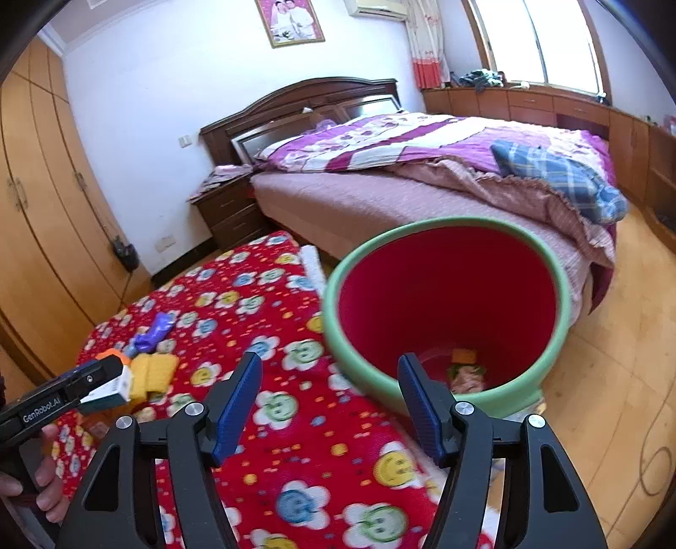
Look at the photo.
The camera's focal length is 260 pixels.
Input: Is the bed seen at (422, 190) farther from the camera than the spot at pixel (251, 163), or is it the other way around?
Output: the spot at pixel (251, 163)
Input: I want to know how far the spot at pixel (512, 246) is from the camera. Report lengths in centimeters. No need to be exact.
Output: around 24cm
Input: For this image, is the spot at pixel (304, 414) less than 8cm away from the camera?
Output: no
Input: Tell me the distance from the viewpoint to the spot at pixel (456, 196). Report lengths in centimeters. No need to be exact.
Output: around 61cm
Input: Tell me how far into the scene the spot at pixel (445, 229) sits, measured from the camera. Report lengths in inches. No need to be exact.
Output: around 12in
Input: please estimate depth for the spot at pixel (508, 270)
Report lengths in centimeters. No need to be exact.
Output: around 26cm
